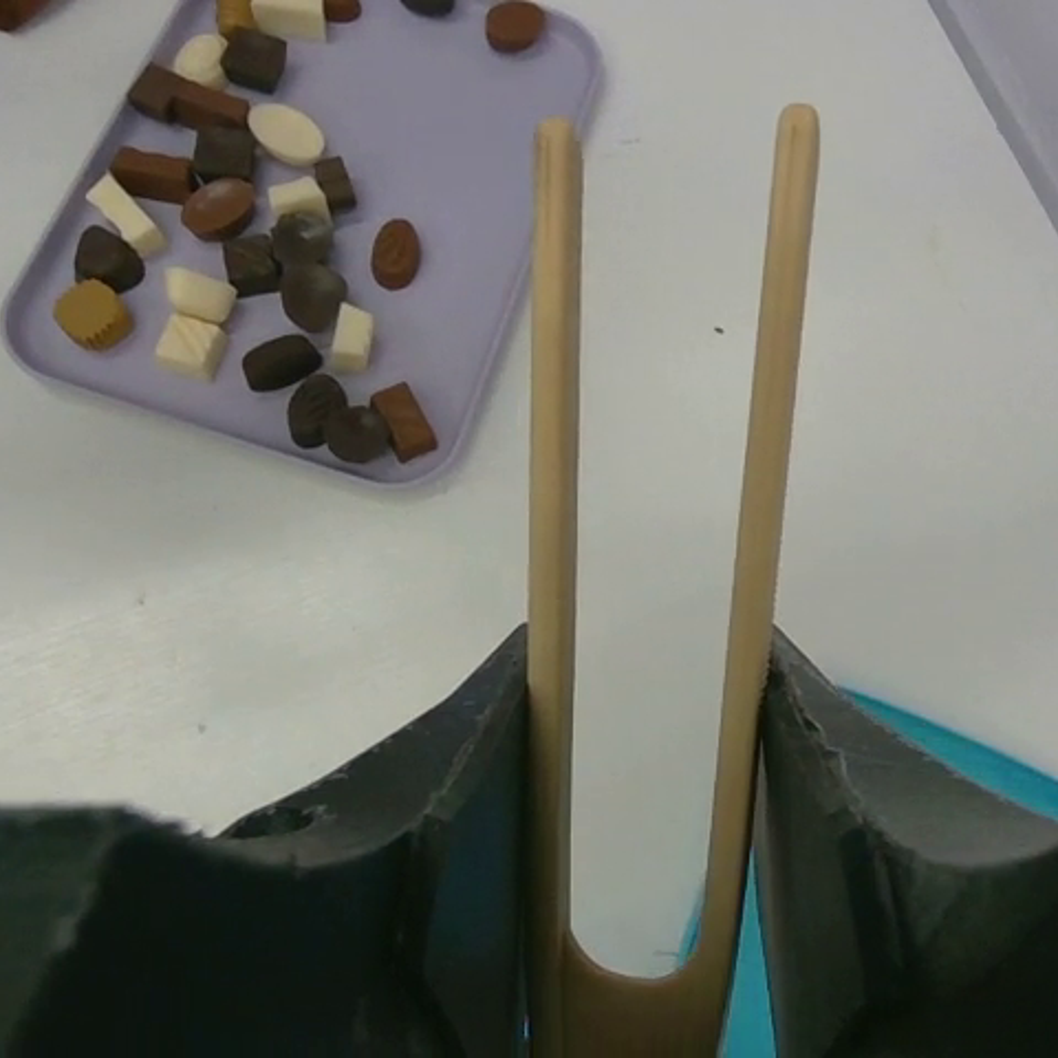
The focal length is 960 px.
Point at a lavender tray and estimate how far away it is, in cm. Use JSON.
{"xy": [424, 104], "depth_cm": 52.2}
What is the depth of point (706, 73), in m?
0.57
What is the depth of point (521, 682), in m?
0.12
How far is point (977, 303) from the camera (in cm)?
56.6
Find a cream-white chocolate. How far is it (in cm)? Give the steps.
Position in the image: (106, 197)
Opposite edges: (95, 183), (158, 251)
Size in pixels = sqrt((158 - 95)^2 + (251 - 183)^2) = 93 px
True size: about 4.2 cm
Depth = focal length * true size / size in pixels = 960 * 4.2 / 93 = 43.4 cm
